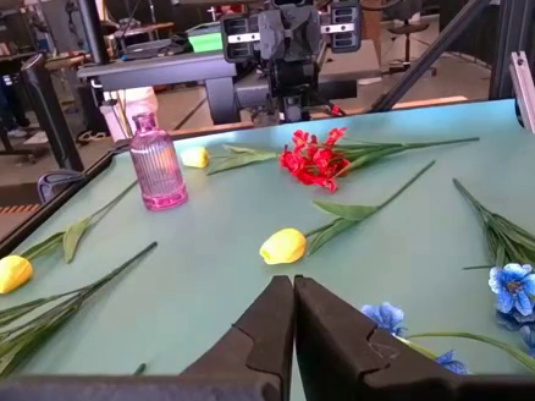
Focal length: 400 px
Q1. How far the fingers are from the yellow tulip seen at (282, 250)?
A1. 27.2 cm

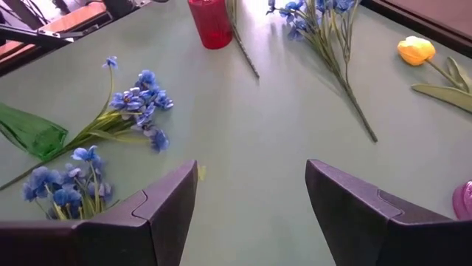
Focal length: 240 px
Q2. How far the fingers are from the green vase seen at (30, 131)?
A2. 38.5 cm

